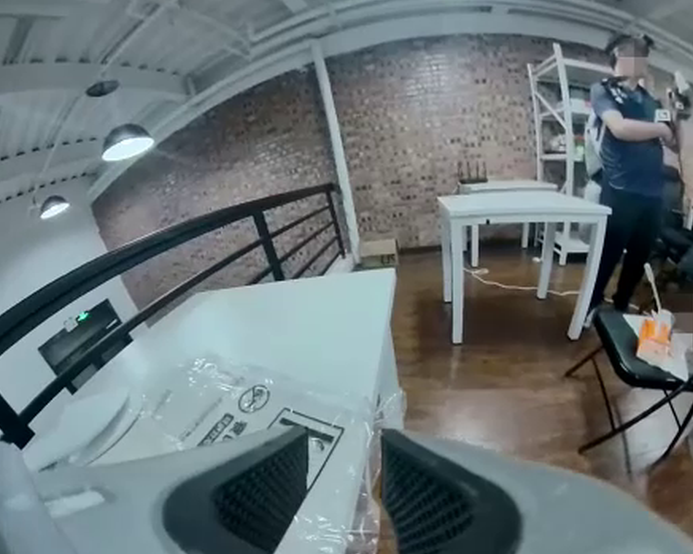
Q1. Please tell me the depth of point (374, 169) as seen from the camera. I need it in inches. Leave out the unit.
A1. 100.5

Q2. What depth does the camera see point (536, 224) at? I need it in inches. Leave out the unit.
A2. 87.9

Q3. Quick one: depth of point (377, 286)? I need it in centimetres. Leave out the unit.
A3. 43.2

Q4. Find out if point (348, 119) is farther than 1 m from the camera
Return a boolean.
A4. true

